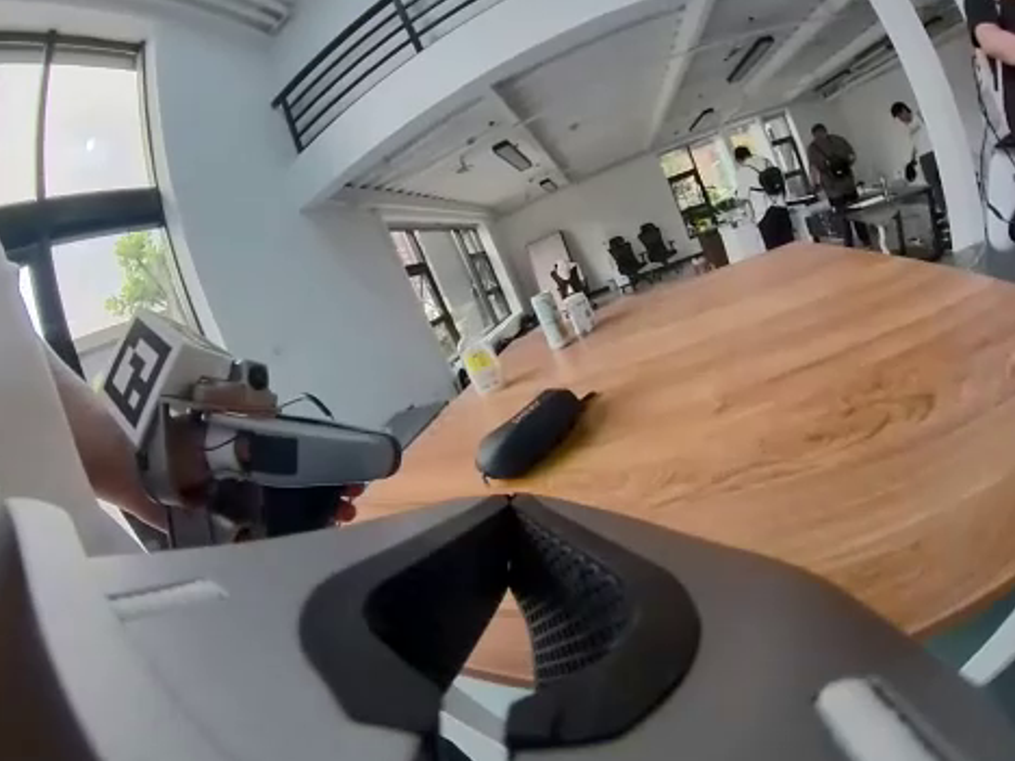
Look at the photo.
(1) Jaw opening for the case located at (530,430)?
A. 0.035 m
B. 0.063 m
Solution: B
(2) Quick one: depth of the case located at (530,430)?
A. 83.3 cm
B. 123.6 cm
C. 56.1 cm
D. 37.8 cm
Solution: D
